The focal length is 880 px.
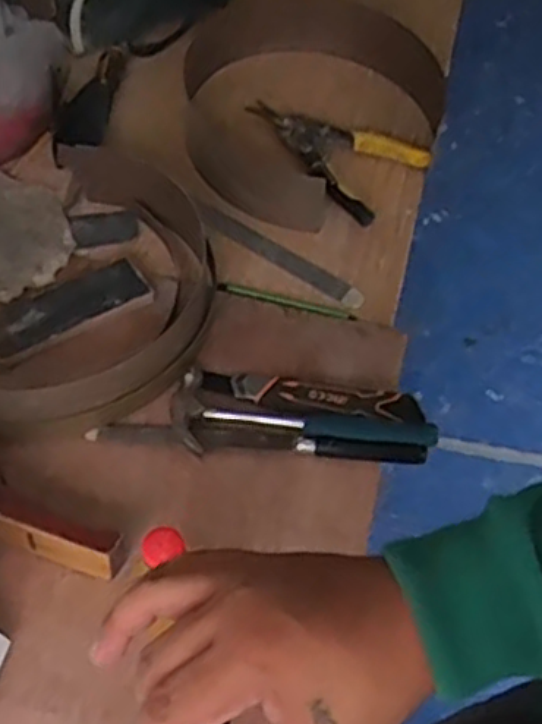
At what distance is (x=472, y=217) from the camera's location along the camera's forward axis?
1948mm

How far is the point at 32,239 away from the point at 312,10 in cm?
51.6

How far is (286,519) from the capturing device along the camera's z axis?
84.1cm

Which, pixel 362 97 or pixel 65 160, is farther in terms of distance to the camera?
pixel 362 97

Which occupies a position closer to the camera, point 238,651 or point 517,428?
point 238,651

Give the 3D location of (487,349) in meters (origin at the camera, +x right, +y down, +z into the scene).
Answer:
(0.423, -0.023, 1.717)

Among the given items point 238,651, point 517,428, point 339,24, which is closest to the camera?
point 238,651

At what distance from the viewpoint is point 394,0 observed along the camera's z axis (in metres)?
1.306

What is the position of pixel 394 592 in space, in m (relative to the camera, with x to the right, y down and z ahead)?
(0.050, 0.093, 0.346)

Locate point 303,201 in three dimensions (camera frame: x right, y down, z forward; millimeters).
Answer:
(39, -190, 1058)

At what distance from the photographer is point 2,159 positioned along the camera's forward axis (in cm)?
104.2

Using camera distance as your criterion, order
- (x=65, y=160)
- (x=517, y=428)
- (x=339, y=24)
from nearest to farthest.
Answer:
(x=65, y=160), (x=339, y=24), (x=517, y=428)

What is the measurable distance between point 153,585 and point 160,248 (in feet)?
2.281

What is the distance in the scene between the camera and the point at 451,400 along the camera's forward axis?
1.674 m

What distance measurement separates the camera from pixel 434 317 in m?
1.721

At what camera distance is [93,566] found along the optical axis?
77.9 centimetres

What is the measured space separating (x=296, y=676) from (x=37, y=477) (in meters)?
0.549

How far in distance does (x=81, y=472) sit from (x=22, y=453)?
0.187 feet

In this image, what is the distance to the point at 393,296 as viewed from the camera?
3.268 feet

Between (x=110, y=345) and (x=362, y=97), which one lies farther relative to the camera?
(x=362, y=97)

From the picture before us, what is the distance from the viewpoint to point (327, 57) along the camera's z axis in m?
1.238

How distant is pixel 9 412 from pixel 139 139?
1.378ft

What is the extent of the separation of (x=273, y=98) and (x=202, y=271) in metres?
0.393
